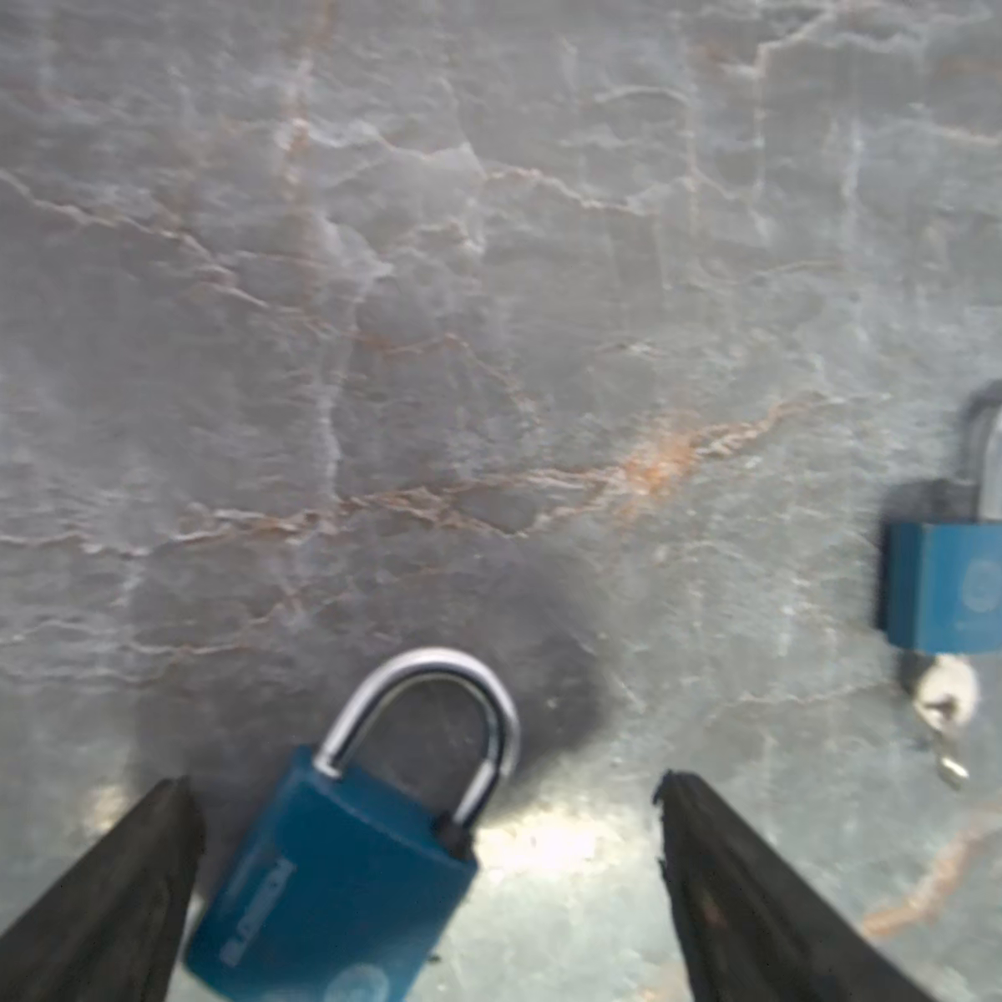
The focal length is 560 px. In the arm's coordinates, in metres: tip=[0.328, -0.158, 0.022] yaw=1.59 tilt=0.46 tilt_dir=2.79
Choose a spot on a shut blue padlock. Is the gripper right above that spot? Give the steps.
Shut blue padlock: pixel (336, 875)
Where the gripper would land: (413, 819)
Offset right in the image ≈ -0.013 m
Offset up in the image ≈ -0.006 m
Image right, in the arm's axes = (cos(yaw), sin(yaw)) = (cos(1.59), sin(1.59)) = (-0.019, 1.000)
Image up, in the arm's axes = (-sin(yaw), cos(yaw)) = (-1.000, -0.019)
Move = offset right * image right + offset up * image up = -0.013 * (-0.019, 1.000) + (-0.006) * (-1.000, -0.019) = (0.006, -0.013) m
Target = tip + move = (0.328, -0.158) + (0.006, -0.013) = (0.334, -0.171) m
Length of the move = sqrt(0.006^2 + (-0.013)^2) = 0.014 m
Lined up (within 0.02 m)? 0.014 < 0.02, so yes
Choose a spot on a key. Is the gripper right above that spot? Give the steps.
Key: pixel (943, 698)
Where the gripper would land: (413, 819)
Offset right in the image ≈ 0.114 m
Offset up in the image ≈ 0.010 m
Image right, in the arm's axes = (cos(yaw), sin(yaw)) = (cos(1.59), sin(1.59)) = (-0.019, 1.000)
Image up, in the arm's axes = (-sin(yaw), cos(yaw)) = (-1.000, -0.019)
Move = offset right * image right + offset up * image up = 0.114 * (-0.019, 1.000) + 0.010 * (-1.000, -0.019) = (-0.012, 0.114) m
Target = tip + move = (0.328, -0.158) + (-0.012, 0.114) = (0.316, -0.044) m
Length of the move = sqrt((-0.012)^2 + 0.114^2) = 0.115 m
Lined up (within 0.02 m)? 0.115 >= 0.02, so no
